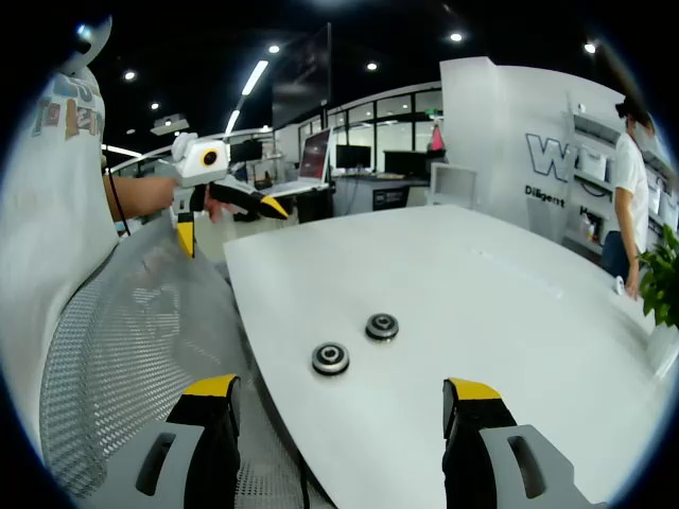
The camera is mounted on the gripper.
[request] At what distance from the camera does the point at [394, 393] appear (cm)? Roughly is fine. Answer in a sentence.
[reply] The range from the camera to the point at [394, 393] is 21 cm.
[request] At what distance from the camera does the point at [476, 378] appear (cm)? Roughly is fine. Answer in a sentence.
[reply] The range from the camera to the point at [476, 378] is 21 cm.
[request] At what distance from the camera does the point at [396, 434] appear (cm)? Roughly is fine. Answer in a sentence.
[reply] The range from the camera to the point at [396, 434] is 17 cm.
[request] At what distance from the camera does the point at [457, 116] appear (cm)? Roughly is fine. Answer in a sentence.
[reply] The range from the camera to the point at [457, 116] is 185 cm.
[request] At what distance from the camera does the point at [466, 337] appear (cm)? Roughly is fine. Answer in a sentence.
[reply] The range from the camera to the point at [466, 337] is 28 cm.
